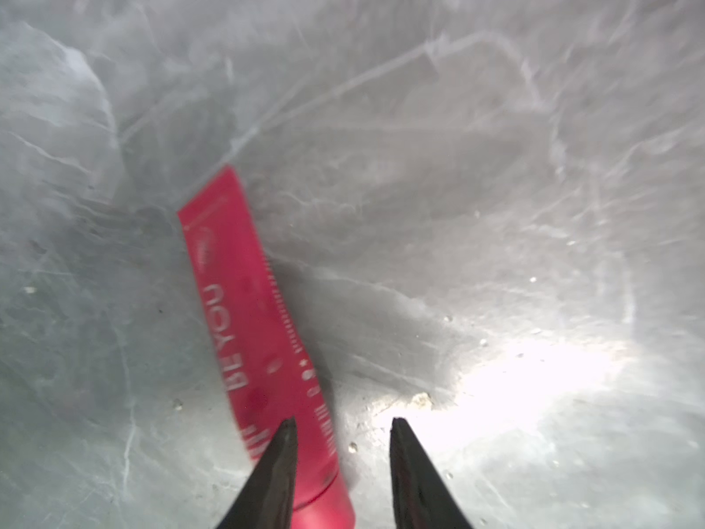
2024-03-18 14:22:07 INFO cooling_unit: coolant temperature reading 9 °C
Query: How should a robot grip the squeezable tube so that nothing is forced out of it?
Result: Gently, with light pressure
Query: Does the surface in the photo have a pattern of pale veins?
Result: Yes, it does
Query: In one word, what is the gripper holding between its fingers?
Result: Nothing
Query: Along the viewing direction, how far away is the red toothpaste tube at [250, 311]? Measure in inches.
Result: 4.8 in, roughly.
Query: What's the camera's distance to pixel [157, 495]? Measure in inches.
Result: The depth is 6.2 in.
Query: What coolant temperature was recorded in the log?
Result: 9 °C
